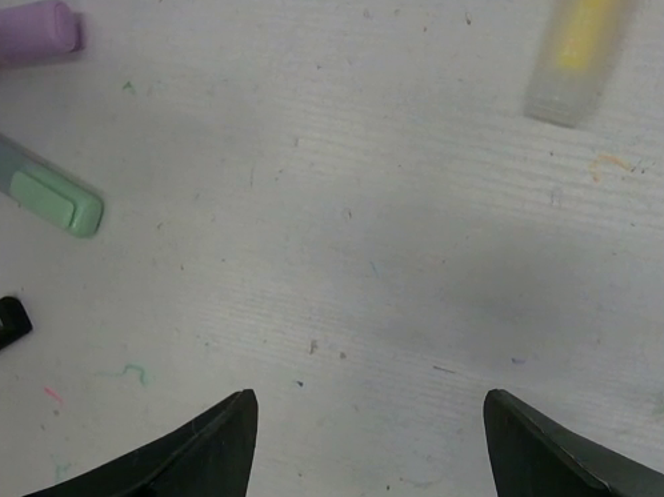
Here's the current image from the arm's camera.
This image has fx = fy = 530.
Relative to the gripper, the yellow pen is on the right.
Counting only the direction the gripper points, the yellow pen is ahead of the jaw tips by 12.0 centimetres.
